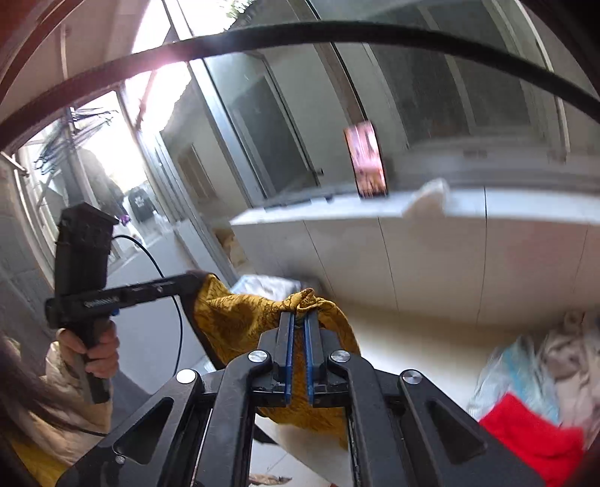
camera depth of the point at (x=330, y=240) - 46.8 cm
direct distance the point at (x=389, y=352)–the point at (x=187, y=202) - 150.1 cm
further back: the point at (x=164, y=329) or the point at (x=423, y=204) - the point at (x=164, y=329)
est. distance the point at (x=423, y=204) to the point at (x=236, y=380) - 31.5 cm
deeper of the point at (x=441, y=264) and the point at (x=236, y=380) - the point at (x=441, y=264)
